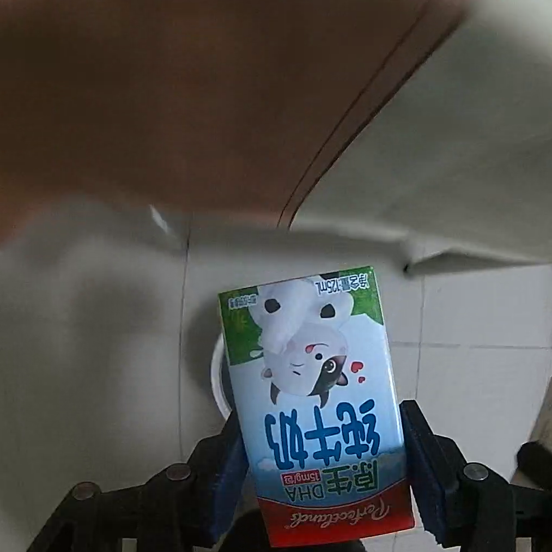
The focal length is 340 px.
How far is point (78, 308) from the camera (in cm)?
64.8
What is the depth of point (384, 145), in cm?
15.4
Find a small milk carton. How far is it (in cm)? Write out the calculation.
Pixel: (315, 413)
Edge pixels: (239, 424), (396, 397)
Apparent span = √((396 - 239)² + (424 - 397)²) = 159 px
True span ≈ 4.8 cm
Depth = focal length · true span / apparent span = 340 · 4.8 / 159 = 10.3 cm
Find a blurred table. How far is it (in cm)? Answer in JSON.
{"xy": [511, 130], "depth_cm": 12.2}
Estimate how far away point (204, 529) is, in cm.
6.0
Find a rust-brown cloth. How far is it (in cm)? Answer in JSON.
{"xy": [131, 76], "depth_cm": 9.0}
